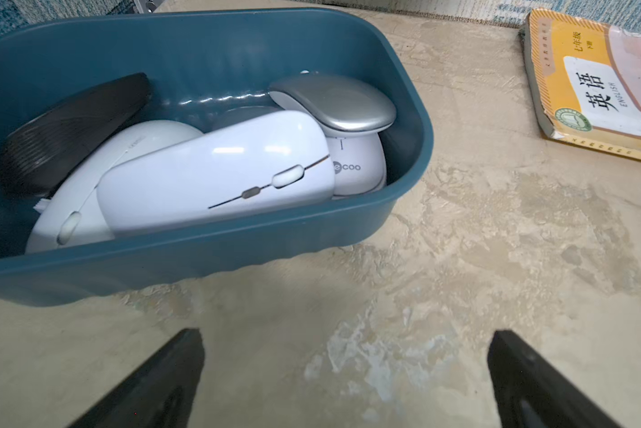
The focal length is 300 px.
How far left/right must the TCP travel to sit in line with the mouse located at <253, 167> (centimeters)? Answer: Looks like 4.4 centimeters to the left.
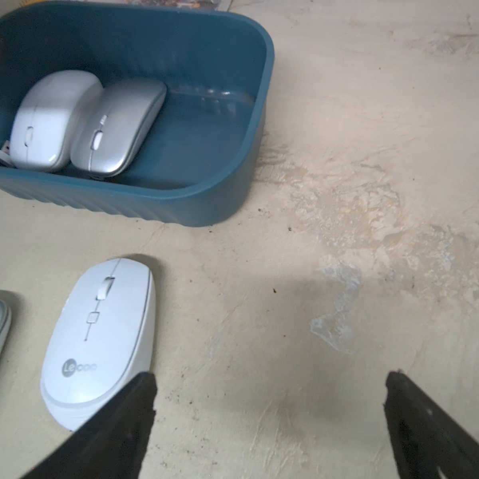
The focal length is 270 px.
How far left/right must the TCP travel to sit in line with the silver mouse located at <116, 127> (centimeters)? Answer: Looks like 13.6 centimeters to the left.
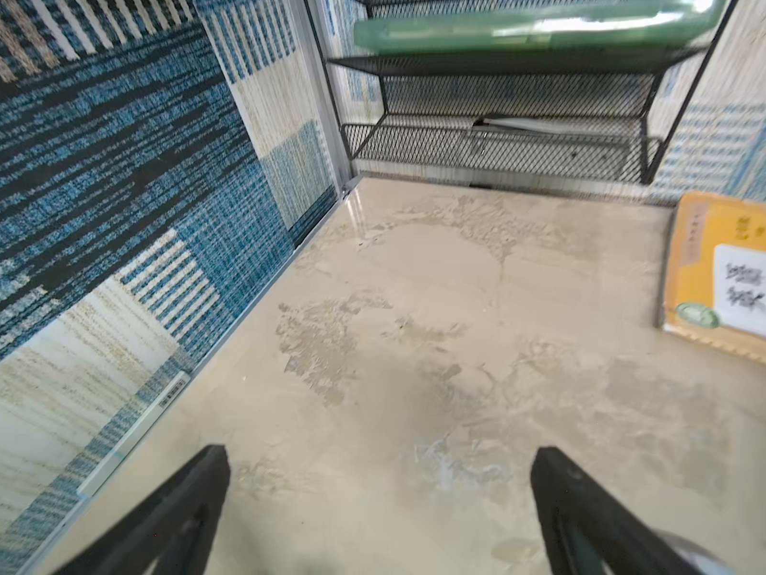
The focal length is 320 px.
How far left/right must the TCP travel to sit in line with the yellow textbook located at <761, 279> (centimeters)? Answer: Looks like 32.7 centimeters to the right.
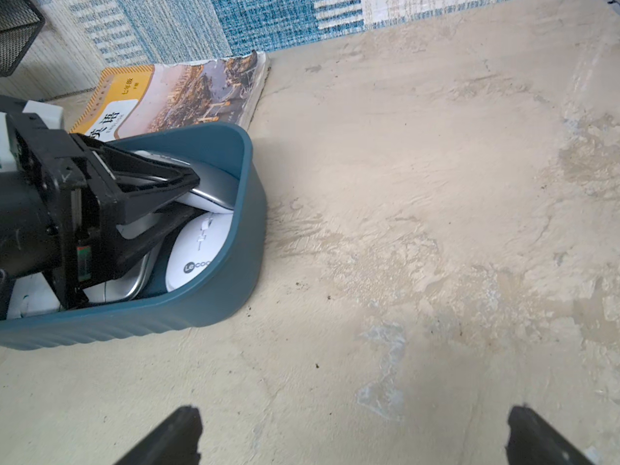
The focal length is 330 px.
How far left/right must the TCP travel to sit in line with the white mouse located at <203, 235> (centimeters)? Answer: Looks like 12.1 centimeters to the left.
